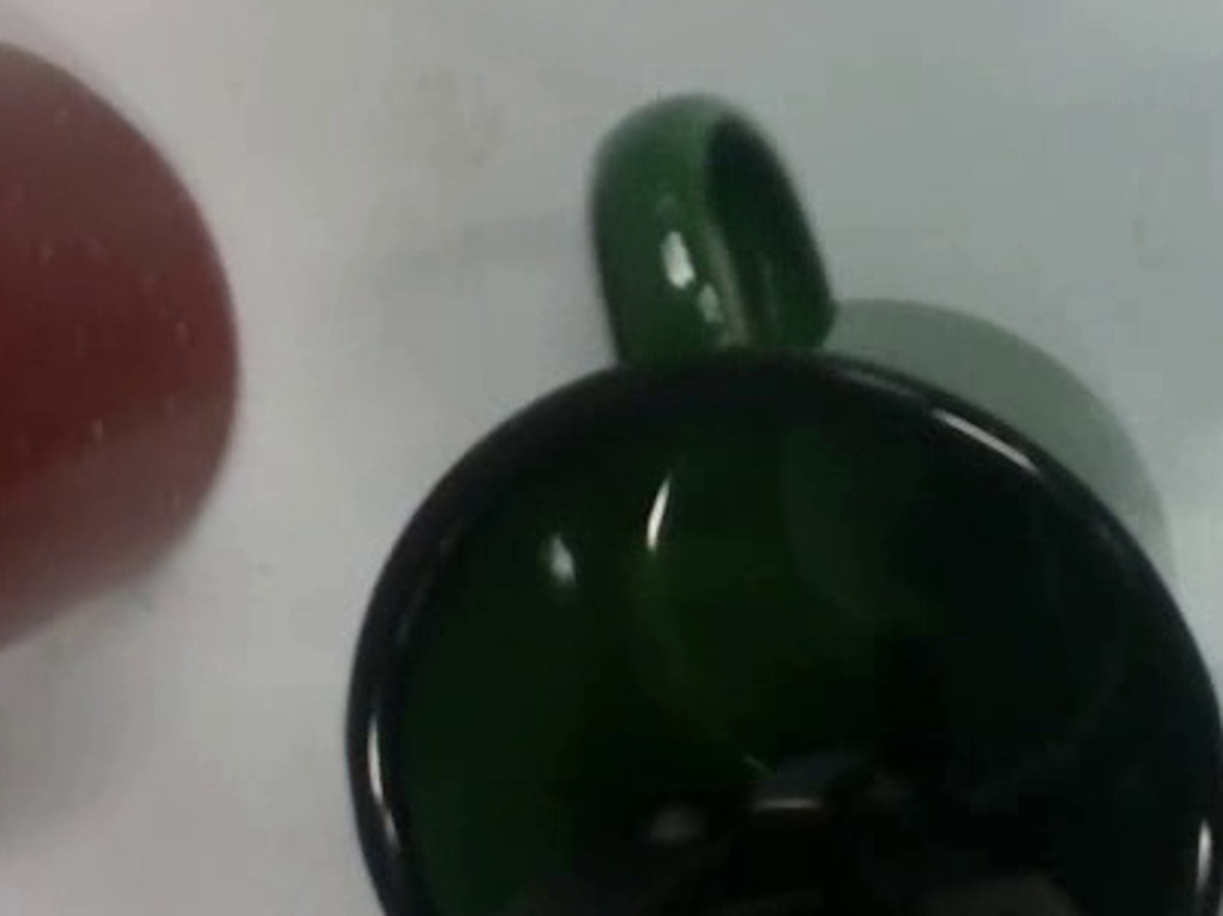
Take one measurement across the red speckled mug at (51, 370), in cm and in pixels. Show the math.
Real size ≈ 8.2 cm
Opposite edges: (51, 67), (51, 619)
Apparent size = 619 − 67 = 552 px
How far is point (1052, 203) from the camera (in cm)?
25.5
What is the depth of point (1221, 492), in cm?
25.9
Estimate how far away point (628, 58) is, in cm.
26.2
